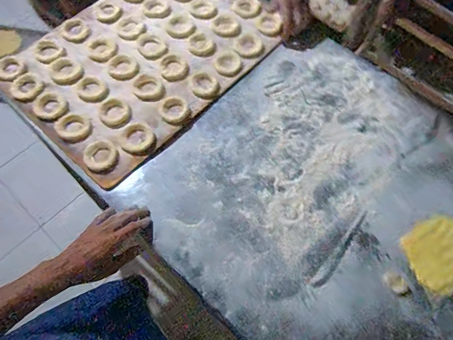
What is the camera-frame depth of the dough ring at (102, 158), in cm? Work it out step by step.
Edge pixels: (83, 156), (119, 156)
Actual span across the line of sight: about 6.8 cm
Apparent span = 119 - 83 = 36 px
Focal length: about 340 px
Distance = focal length * actual span / apparent span = 340 * 6.8 / 36 = 64.2 cm
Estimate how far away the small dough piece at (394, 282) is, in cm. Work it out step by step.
Edge pixels: (386, 272), (407, 293)
Actual span across the line of sight: about 4.9 cm
Apparent span = sqrt((407 - 386)^2 + (293 - 272)^2) = 30 px
Distance = focal length * actual span / apparent span = 340 * 4.9 / 30 = 55.5 cm
